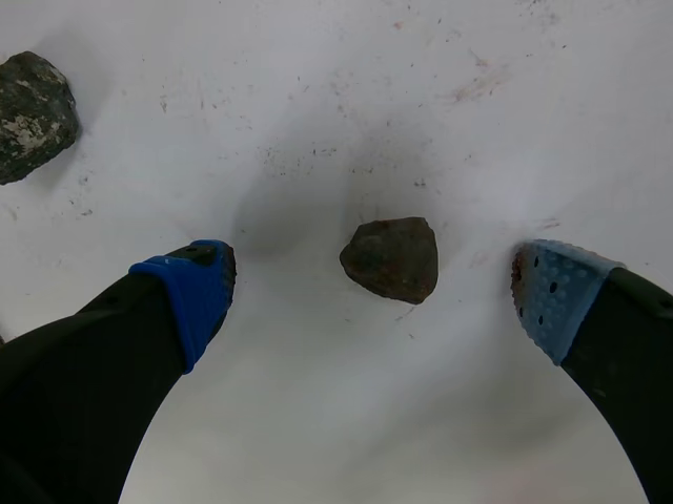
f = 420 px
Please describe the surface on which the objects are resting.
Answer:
The objects are resting on a smooth, whitish surface marked with scattered dark specks and faint reddish-brown smudges.
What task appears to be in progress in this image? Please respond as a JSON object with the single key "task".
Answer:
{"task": "positioning a gripper to pick up an object"}
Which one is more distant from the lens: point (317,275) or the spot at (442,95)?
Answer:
Point (317,275) lies farther out.
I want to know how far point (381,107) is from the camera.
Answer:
Roughly 4.0 inches.
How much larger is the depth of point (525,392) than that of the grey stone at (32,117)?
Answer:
Estimated 1.8 inches.
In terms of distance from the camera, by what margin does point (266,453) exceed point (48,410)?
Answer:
About 3.9 inches.
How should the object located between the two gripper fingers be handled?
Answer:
It should be grasped firmly on opposite sides, as its irregular shape could cause it to slip or rotate.
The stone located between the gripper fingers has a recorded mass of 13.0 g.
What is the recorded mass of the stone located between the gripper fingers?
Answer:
The recorded mass of that stone is 13.0 g.
